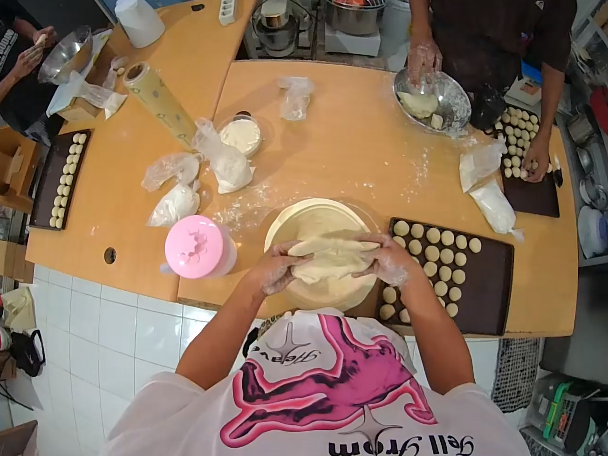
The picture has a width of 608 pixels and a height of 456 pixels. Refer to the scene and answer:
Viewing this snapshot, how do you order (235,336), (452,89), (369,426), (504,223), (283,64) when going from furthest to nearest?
(283,64), (452,89), (504,223), (235,336), (369,426)

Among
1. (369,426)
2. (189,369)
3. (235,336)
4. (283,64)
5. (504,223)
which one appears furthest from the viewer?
(283,64)

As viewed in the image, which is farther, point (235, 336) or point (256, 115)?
point (256, 115)

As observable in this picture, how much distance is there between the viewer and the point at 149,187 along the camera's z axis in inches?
26.27

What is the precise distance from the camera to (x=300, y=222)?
0.650 meters

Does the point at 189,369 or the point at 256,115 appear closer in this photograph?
the point at 189,369

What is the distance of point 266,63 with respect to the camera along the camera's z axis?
0.759 meters

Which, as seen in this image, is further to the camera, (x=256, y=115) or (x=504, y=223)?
(x=256, y=115)

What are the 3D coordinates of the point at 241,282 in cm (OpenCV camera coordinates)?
(-10.6, 9.3, 47.7)

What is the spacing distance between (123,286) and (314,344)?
0.598 meters

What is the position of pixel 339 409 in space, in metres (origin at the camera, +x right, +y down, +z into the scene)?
(0.037, 0.176, 0.238)

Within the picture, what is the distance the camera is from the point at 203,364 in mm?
382

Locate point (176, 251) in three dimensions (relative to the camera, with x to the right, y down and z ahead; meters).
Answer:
(-0.238, 0.041, 0.497)

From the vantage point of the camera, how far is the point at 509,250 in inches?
23.88

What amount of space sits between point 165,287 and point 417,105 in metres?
0.799

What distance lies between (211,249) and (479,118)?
755 millimetres

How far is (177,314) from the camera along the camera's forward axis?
4.347 feet

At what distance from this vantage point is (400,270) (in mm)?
465

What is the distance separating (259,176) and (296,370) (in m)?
0.495

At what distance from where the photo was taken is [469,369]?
0.342m

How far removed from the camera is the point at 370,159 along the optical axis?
0.689 meters

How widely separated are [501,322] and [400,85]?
672 millimetres

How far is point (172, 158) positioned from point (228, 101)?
228 millimetres
